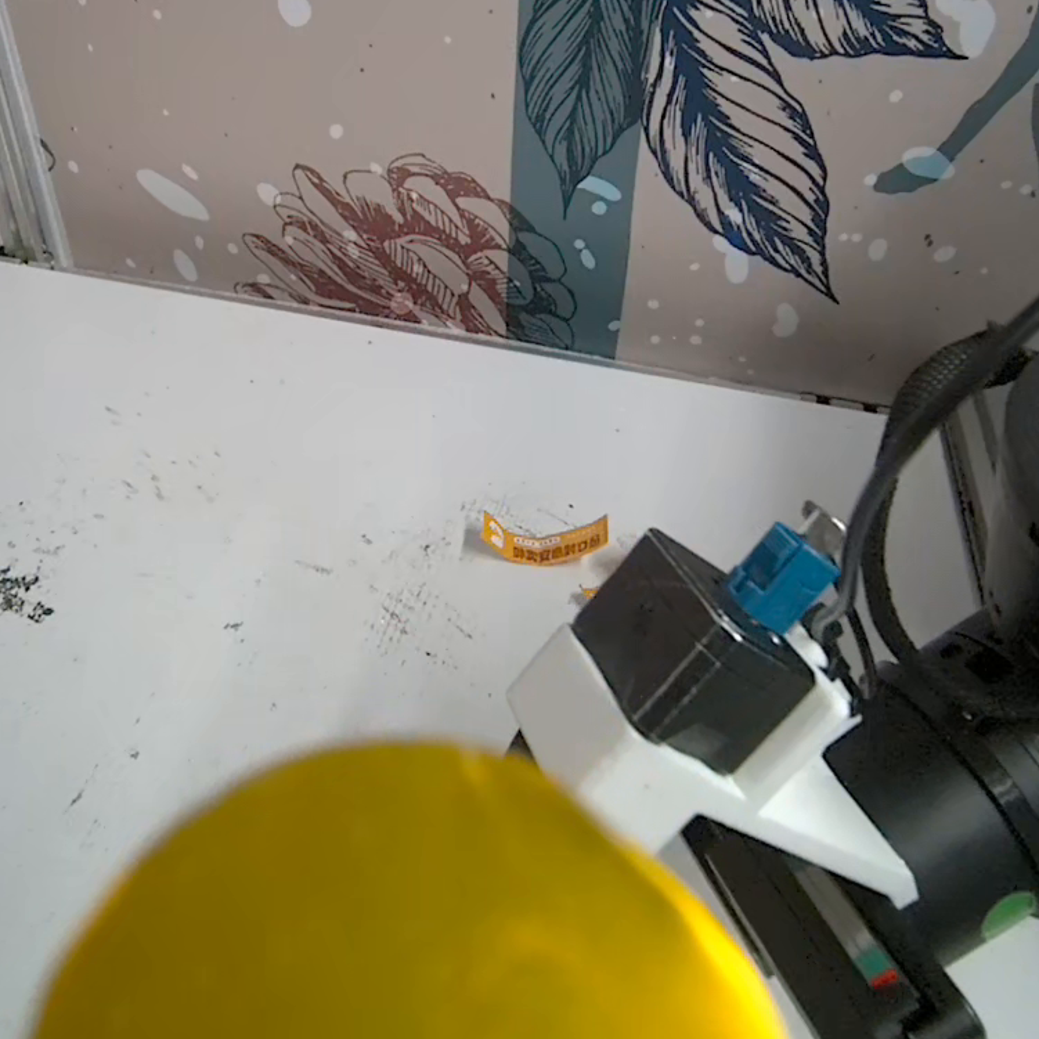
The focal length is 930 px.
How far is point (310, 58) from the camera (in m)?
0.643
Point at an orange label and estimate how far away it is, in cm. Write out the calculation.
Pixel: (541, 551)
Endpoints: (484, 538), (608, 542)
Size in pixels = √((608 - 484)² + (542 - 538)²) = 124 px
Real size ≈ 6.8 cm
Depth = focal length · real size / size in pixels = 930 · 6.8 / 124 = 51.0 cm
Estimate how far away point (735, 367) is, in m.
0.694
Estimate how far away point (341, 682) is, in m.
0.456
